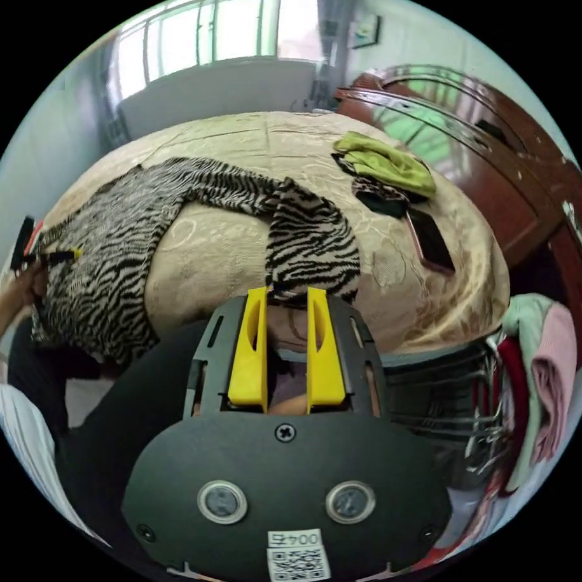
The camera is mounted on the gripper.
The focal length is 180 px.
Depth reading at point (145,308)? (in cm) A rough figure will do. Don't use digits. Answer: twenty-four centimetres
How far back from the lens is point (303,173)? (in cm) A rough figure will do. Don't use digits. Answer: forty-six centimetres
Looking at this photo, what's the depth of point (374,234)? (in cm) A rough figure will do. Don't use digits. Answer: thirty-three centimetres
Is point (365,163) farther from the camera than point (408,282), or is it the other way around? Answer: point (365,163)
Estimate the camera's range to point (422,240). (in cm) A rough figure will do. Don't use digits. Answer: thirty-two centimetres
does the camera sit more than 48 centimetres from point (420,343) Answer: no
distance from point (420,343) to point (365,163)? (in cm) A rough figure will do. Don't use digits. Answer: fifty-seven centimetres
